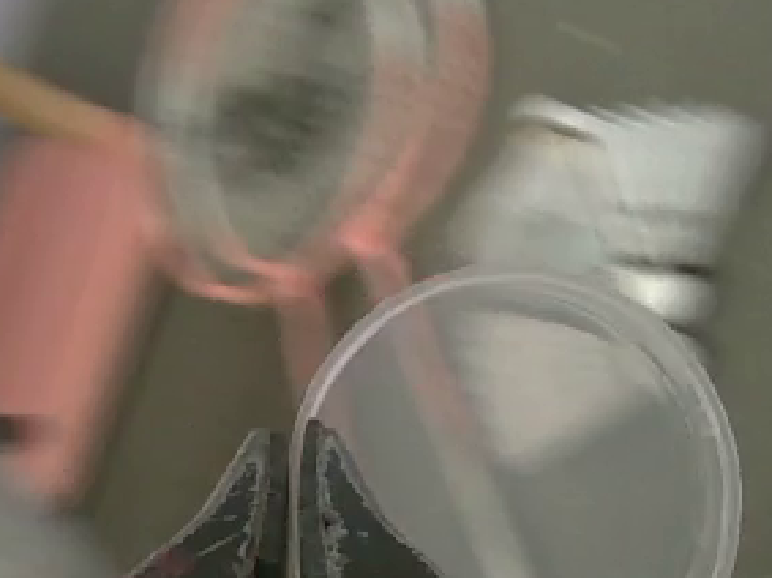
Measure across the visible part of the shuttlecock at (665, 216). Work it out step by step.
True size ≈ 5.3 cm
Edges: (601, 215), (732, 219)
Size in pixels = sqrt((732 - 601)^2 + (219 - 215)^2) = 131 px
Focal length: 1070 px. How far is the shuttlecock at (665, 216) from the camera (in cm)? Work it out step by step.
Depth = focal length * true size / size in pixels = 1070 * 5.3 / 131 = 43.3 cm
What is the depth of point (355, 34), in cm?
56.7
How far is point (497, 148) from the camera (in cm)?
50.0
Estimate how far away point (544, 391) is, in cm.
18.5
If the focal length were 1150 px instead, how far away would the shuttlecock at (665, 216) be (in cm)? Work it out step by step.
Depth = focal length * true size / size in pixels = 1150 * 5.3 / 131 = 46.5 cm
